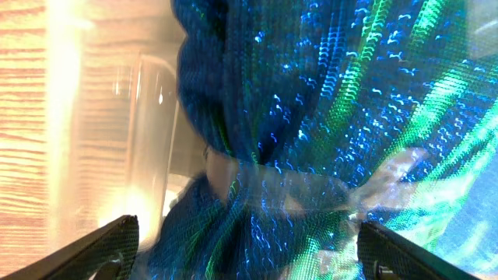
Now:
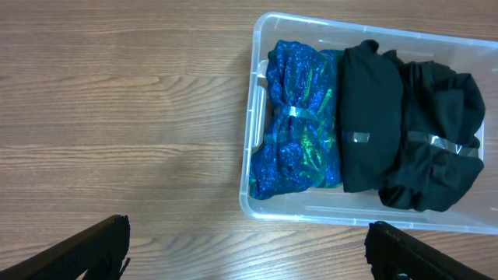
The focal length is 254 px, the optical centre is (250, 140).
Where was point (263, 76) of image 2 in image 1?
out of view
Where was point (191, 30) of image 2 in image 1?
out of view
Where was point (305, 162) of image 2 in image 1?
out of view
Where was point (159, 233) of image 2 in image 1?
out of view
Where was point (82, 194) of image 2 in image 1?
out of view
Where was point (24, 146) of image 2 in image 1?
out of view
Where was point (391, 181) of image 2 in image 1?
out of view
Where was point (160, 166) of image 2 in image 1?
out of view
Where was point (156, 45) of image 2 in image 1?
out of view
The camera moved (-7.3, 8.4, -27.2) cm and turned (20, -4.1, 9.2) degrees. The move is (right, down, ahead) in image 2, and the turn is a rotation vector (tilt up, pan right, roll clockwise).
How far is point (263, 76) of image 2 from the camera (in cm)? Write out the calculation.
Match in image 1: out of view, so can't triangulate
Depth ~ 36.8 cm
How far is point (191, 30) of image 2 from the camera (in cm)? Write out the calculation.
Match in image 1: out of view, so can't triangulate
Depth ~ 47.0 cm
